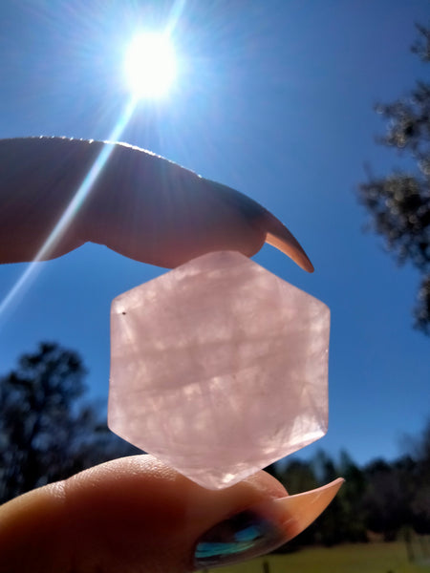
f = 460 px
**What's the depth to the pink crystal? Tell me briefly.**
Depth: 0.060 m.

**camera to pixel 59,190 distance pls
Tell me briefly.**
Somewhere near 0.059 m.

**Work out how far pixel 223,367 is from the camera's viewpoint. Tell me briefly.**
Looks like 0.060 m.

